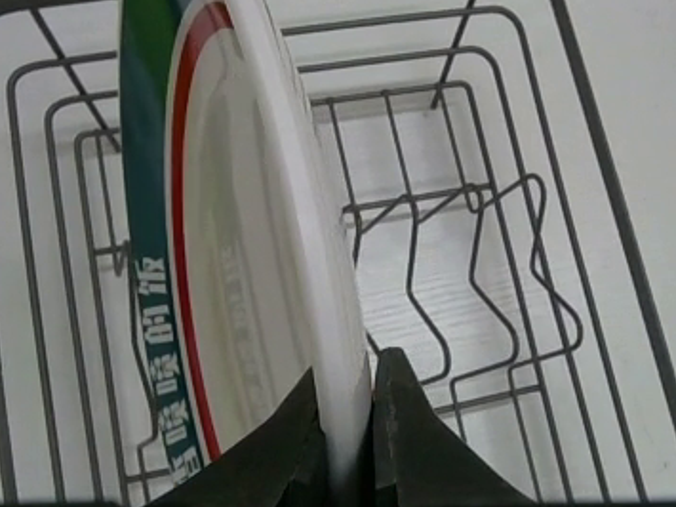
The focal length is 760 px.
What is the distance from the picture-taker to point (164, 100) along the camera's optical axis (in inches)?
8.56

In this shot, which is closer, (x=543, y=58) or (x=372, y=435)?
(x=372, y=435)

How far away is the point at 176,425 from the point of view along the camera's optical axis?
265 mm

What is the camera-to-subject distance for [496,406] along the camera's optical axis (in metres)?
0.39

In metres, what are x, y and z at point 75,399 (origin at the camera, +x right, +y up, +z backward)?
(-0.129, -0.072, -0.376)

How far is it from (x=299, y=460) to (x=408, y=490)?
0.056 ft

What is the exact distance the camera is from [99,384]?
1.243 ft

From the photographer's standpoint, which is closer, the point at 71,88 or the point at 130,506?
the point at 130,506

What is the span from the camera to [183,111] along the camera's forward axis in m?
0.21

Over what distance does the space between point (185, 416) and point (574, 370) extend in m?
0.23

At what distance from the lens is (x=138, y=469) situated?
14.58 inches

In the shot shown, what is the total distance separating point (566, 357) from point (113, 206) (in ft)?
0.83

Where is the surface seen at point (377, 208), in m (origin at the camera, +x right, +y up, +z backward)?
(0.022, 0.024, -0.412)

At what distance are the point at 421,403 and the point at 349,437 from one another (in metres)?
0.01

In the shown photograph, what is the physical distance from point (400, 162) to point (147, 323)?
7.54 inches

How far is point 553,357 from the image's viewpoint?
1.309 ft

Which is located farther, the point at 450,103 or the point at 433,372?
the point at 450,103

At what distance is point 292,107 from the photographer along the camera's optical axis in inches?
4.50

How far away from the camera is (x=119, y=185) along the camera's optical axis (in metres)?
0.40

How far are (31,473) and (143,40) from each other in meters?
0.24

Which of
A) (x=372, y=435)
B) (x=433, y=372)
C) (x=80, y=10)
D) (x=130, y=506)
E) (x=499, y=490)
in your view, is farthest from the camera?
(x=80, y=10)

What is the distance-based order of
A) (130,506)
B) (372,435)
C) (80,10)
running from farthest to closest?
(80,10) > (130,506) > (372,435)

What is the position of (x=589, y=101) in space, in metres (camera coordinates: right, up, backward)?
(0.108, 0.065, -0.318)
